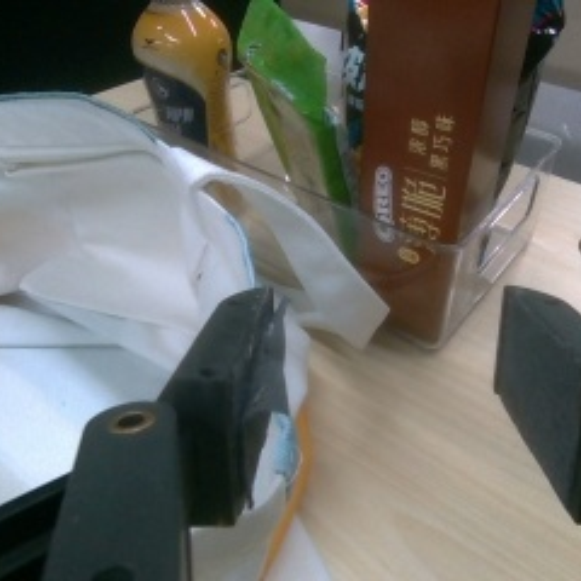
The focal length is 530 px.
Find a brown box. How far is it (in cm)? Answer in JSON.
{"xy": [446, 47], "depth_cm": 20.1}
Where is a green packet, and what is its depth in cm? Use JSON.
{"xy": [286, 66], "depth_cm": 25.9}
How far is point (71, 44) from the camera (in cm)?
115.9
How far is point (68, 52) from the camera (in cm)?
116.4
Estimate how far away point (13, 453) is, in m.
0.251
